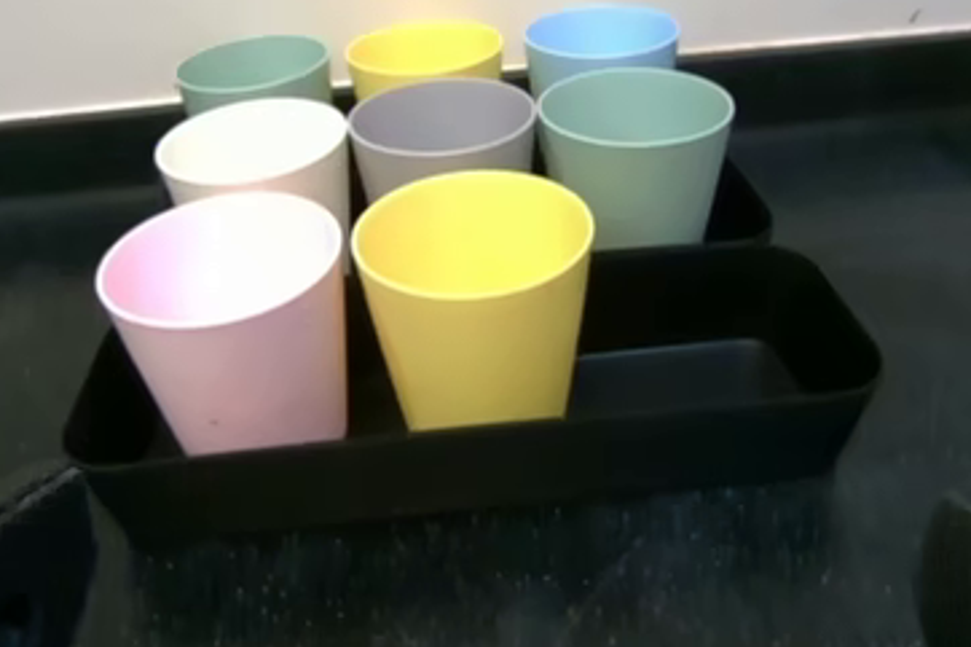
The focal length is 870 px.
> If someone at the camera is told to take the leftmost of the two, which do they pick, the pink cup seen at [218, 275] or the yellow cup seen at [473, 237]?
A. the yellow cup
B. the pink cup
B
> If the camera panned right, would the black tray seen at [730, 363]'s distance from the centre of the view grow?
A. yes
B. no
B
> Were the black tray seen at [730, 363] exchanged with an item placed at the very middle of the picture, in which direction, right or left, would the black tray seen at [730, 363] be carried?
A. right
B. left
B
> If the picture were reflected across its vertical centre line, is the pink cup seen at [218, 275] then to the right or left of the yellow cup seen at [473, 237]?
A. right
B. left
A
